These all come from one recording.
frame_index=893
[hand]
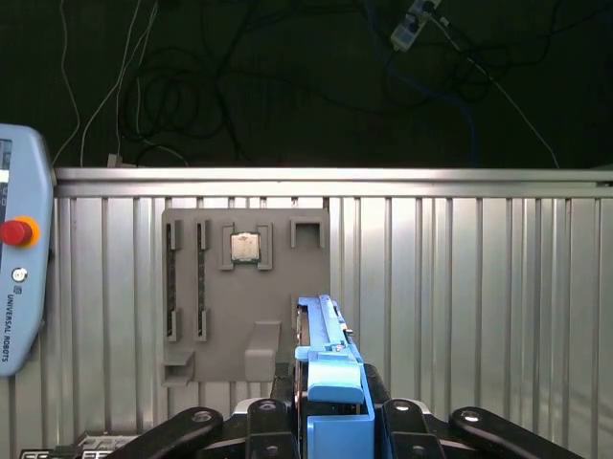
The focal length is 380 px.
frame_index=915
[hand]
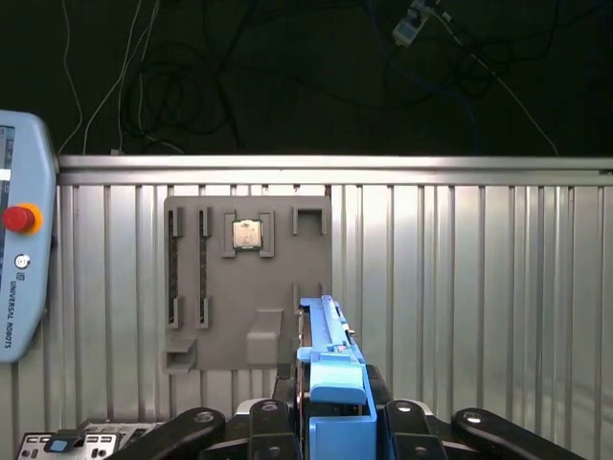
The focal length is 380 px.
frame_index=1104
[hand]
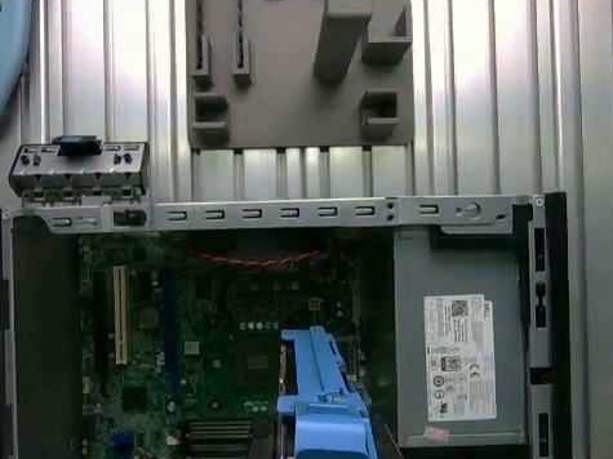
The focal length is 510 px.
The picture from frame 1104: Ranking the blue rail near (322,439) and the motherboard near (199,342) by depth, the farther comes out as the motherboard.
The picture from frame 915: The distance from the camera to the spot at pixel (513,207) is 49 centimetres.
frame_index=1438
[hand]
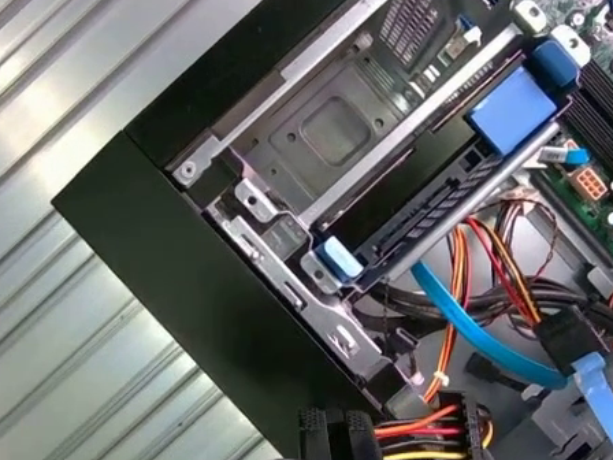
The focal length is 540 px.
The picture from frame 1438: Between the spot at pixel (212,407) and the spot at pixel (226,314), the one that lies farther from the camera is the spot at pixel (212,407).
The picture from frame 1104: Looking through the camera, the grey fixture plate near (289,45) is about 47 centimetres away.
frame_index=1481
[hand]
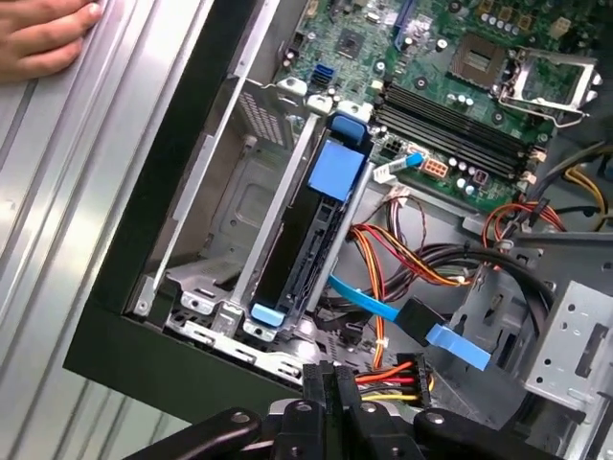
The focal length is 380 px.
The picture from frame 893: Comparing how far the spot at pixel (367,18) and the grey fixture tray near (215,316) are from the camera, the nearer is the grey fixture tray near (215,316).
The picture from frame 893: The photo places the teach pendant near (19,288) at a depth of 44 centimetres.
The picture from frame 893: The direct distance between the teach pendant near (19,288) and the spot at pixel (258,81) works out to 106 centimetres.
